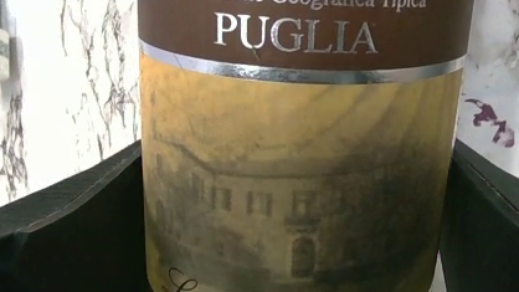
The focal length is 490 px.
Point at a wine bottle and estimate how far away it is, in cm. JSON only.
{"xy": [306, 86], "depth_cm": 8.1}
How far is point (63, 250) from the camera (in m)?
0.085
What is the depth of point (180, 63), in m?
0.086
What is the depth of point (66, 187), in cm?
9.8
